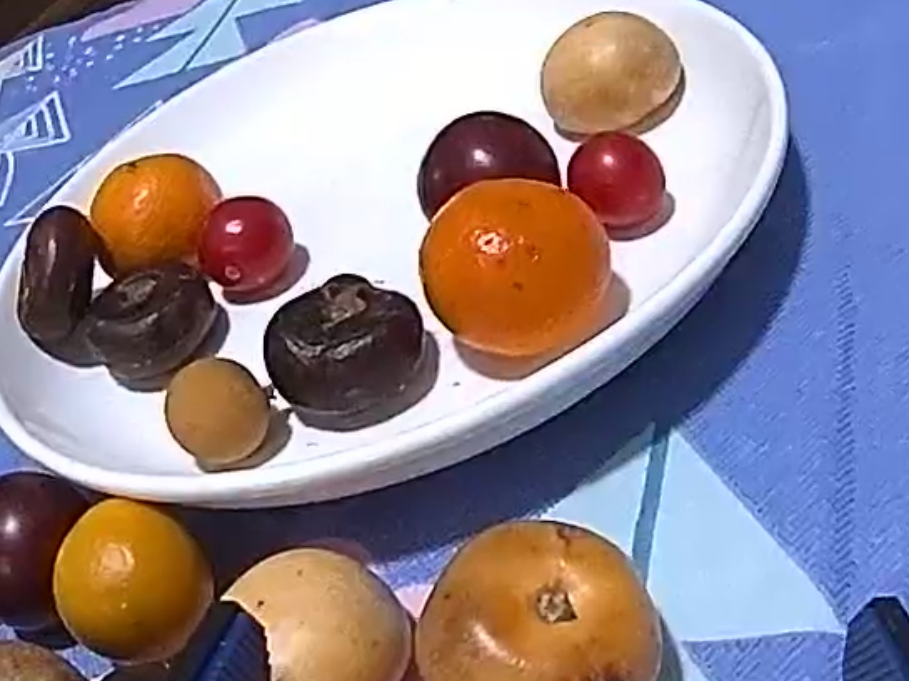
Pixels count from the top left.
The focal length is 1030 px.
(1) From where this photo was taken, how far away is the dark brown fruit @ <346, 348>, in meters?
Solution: 0.243 meters, roughly.
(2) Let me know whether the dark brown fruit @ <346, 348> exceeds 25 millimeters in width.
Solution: Yes
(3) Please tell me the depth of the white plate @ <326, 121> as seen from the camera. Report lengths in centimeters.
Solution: The depth is 38.3 centimeters.
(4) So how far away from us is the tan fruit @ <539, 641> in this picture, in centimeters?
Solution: About 17.0 centimeters.
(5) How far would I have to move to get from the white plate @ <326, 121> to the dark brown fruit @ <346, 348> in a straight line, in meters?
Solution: The distance is about 0.170 meters.
